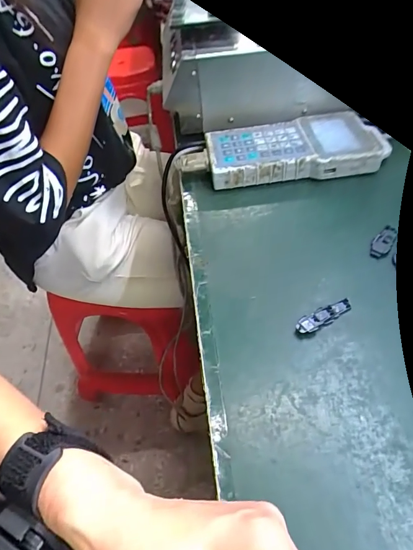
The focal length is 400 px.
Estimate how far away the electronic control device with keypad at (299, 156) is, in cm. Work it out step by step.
Edges: (209, 162), (388, 140)
Real span ≈ 23.2 cm
Span in pixels = √((388 - 209)² + (162 - 140)²) = 180 px
Depth = focal length × real span / span in pixels = 400 × 23.2 / 180 = 51.6 cm
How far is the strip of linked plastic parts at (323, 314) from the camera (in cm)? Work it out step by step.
Edges: (295, 332), (350, 303)
Real span ≈ 5.5 cm
Span in pixels = √((350 - 295)² + (332 - 303)²) = 62 px
Depth = focal length × real span / span in pixels = 400 × 5.5 / 62 = 35.5 cm
